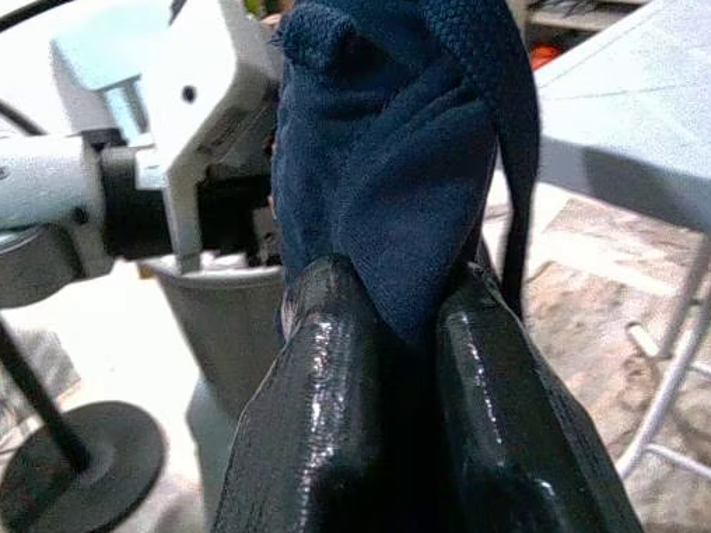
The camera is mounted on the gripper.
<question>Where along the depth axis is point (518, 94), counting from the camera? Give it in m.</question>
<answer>0.082 metres</answer>
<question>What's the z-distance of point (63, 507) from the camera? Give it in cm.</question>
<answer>96.2 centimetres</answer>
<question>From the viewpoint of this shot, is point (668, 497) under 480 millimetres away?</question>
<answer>No</answer>
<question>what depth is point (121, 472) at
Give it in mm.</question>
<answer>1005 millimetres</answer>
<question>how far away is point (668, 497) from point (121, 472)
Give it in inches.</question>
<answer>36.8 inches</answer>
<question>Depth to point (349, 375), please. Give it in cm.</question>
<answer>6.2 centimetres</answer>
